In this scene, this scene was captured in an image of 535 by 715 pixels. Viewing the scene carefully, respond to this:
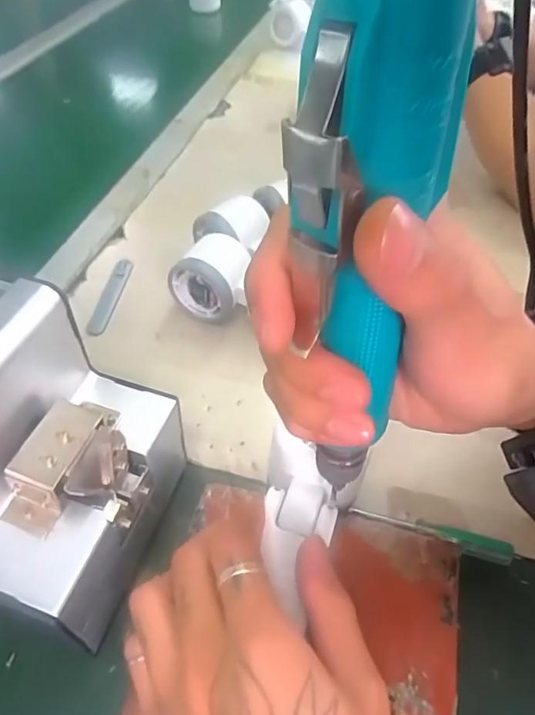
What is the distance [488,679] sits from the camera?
26.9 centimetres

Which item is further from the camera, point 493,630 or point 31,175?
point 31,175

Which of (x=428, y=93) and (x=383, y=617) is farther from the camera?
(x=383, y=617)

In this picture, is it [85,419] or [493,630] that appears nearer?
[85,419]

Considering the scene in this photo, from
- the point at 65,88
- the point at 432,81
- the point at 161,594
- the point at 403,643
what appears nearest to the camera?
the point at 432,81

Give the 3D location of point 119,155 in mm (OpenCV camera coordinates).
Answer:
(-370, -501, 1269)

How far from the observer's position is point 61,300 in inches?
9.90

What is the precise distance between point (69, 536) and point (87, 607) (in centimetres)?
3.9

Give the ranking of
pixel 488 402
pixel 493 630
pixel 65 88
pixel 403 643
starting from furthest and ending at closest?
pixel 65 88 → pixel 493 630 → pixel 403 643 → pixel 488 402

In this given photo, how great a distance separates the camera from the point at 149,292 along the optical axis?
462mm

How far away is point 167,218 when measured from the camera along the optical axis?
51.8 cm

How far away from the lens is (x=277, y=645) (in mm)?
183

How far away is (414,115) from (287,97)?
0.68m

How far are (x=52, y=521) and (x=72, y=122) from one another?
1162 mm

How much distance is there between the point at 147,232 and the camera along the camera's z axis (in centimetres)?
50.8

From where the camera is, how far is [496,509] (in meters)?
0.33

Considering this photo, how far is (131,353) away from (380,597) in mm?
256

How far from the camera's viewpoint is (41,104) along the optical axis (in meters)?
1.11

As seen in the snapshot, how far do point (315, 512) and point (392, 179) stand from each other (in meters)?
0.18

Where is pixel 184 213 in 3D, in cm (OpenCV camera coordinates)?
(-8.5, -14.6, 51.8)

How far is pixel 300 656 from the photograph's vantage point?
18.4 centimetres

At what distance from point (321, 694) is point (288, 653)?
1.7 cm

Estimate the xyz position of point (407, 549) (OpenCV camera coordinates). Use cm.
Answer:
(7.5, 10.3, 27.3)
